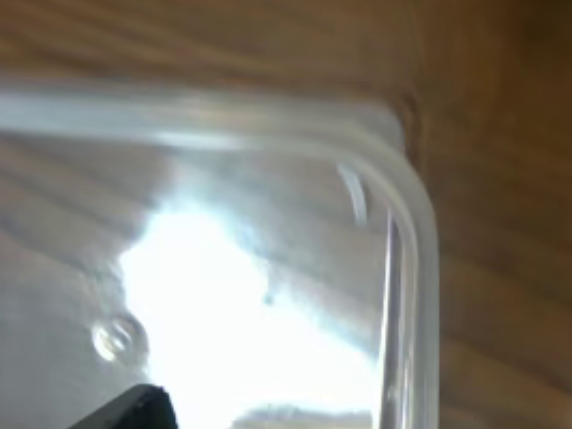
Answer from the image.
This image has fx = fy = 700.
Query: Does the spot at 3,198 lie beyond 19 inches of the camera?
Result: No.
Query: Does the spot at 166,170 lie beyond 5.3 inches of the camera?
Result: Yes.
Query: Does the spot at 58,292 lie beyond 20 inches of the camera?
Result: No.
Query: Does the spot at 9,335 lie beyond 16 inches of the camera?
Result: No.
Query: Does the spot at 200,391 lie beyond 20 inches of the camera?
Result: No.
Query: Does the spot at 136,134 lie beyond 20 inches of the camera?
Result: No.
